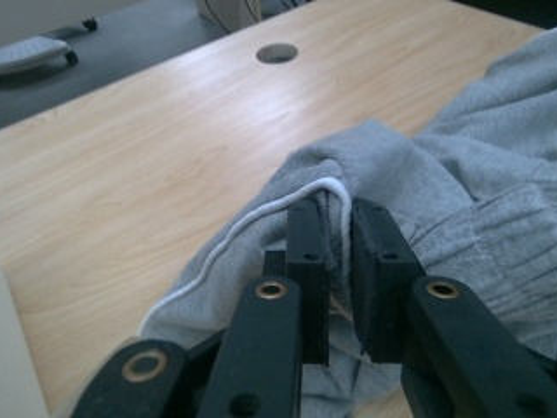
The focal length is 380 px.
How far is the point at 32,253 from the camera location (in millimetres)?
281

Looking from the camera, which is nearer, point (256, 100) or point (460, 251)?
point (460, 251)

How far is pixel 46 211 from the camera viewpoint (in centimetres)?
30.9

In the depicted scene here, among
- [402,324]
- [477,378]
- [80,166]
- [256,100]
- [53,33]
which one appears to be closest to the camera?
[477,378]

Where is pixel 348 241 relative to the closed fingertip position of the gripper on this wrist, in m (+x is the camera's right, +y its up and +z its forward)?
(0.006, -0.003, 0.001)

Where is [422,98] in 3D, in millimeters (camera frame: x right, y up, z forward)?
(138, 107, 355)

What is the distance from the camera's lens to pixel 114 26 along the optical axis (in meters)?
1.978

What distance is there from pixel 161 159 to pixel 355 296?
27.9 cm

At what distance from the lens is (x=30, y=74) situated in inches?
67.98

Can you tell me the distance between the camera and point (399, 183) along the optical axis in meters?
0.172

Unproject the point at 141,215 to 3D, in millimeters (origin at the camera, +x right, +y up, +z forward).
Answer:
(-105, -5, 295)

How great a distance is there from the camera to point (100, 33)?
76.36 inches

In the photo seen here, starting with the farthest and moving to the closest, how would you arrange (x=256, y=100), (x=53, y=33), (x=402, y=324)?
(x=53, y=33)
(x=256, y=100)
(x=402, y=324)

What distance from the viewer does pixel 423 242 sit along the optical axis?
0.153 metres

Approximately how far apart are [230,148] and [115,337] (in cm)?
17.6

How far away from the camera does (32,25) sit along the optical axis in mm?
1216

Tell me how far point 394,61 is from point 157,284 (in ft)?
1.087

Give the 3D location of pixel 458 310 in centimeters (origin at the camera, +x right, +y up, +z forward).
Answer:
(3.1, -1.8, 6.4)

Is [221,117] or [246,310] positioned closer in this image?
[246,310]

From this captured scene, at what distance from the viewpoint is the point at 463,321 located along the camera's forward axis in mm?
61

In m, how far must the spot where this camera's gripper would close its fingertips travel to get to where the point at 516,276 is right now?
0.072

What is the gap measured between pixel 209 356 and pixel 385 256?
0.041 meters

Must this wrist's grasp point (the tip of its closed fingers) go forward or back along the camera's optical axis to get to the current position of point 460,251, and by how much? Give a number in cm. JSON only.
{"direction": "forward", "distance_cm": 3.1}

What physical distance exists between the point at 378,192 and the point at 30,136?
0.367 metres

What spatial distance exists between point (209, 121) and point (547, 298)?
312mm

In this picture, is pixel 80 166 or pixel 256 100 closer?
pixel 80 166

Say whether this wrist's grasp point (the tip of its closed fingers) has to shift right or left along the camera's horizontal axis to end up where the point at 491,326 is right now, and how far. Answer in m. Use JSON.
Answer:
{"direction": "right", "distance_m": 0.019}
